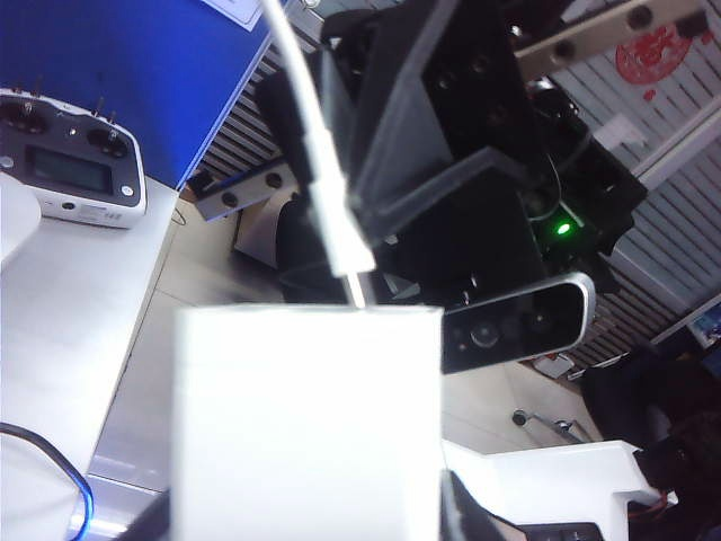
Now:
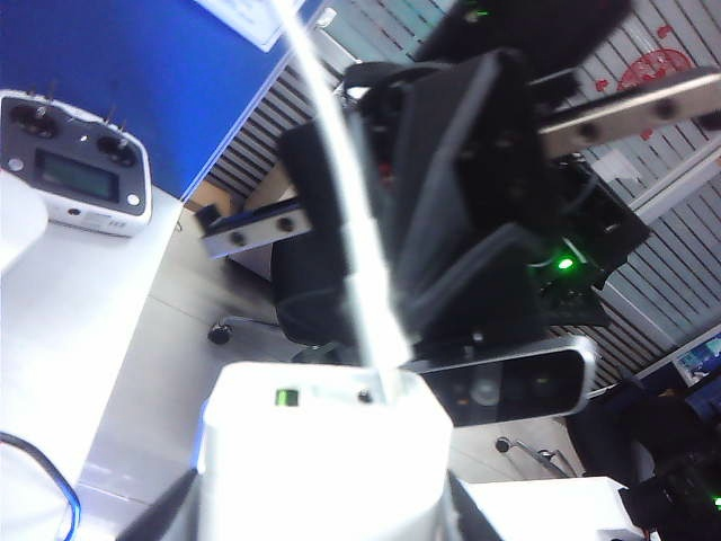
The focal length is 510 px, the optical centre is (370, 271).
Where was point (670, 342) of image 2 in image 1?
[684, 305]
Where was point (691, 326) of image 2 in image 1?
[703, 288]
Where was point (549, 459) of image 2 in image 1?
[566, 429]
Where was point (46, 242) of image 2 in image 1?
[42, 239]
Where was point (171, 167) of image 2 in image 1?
[164, 158]
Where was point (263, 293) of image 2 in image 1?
[271, 283]
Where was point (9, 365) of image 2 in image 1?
[13, 360]
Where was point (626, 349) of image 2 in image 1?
[639, 315]
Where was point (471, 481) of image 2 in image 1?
[487, 452]
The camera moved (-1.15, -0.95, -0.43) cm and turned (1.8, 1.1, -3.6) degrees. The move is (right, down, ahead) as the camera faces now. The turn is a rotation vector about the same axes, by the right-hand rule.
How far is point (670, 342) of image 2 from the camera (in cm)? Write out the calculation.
Match in image 1: (684, 305)
Lens distortion: small
With the camera's turn undone = (684, 305) rotated by (-1.8, -1.1, 3.6) degrees = (668, 340)
Shift in x = 668 - 670 = -2 px, too small to triangulate
Depth by eye ≈ 279.9 cm
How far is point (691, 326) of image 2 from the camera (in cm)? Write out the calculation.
Match in image 1: (703, 288)
Lens distortion: small
With the camera's turn undone = (703, 288) rotated by (-1.8, -1.1, 3.6) degrees = (688, 324)
Shift in x = 688 - 691 = -3 px, too small to triangulate
Depth by eye ≈ 272.9 cm
